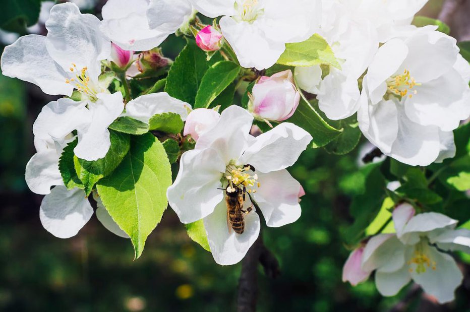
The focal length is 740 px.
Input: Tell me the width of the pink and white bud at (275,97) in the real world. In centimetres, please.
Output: 1.3 centimeters
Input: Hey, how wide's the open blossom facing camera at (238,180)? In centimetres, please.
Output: 3.8 centimeters
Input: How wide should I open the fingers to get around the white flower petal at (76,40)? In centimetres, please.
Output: 1.7 centimeters
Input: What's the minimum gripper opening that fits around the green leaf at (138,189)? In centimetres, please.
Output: 1.8 centimeters
